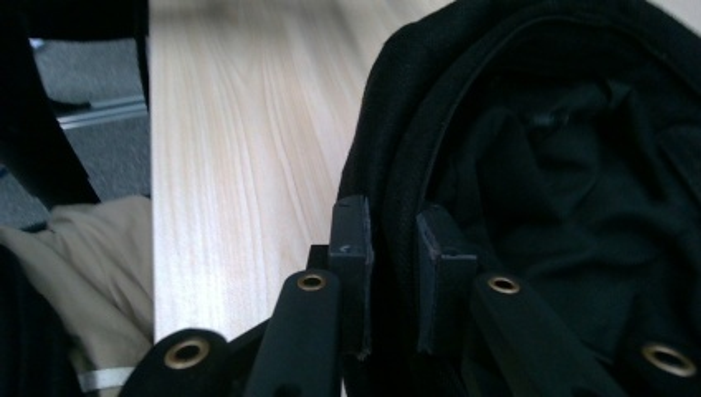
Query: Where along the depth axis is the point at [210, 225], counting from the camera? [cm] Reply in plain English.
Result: I'd estimate 21 cm.
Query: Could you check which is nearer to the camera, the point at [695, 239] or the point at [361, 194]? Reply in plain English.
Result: Should be the point at [361, 194].
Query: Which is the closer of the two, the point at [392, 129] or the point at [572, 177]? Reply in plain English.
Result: The point at [392, 129] is closest.
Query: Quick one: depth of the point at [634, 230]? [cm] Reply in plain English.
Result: It's roughly 18 cm from the lens.
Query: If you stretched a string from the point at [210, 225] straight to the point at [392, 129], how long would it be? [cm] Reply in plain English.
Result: 15 cm
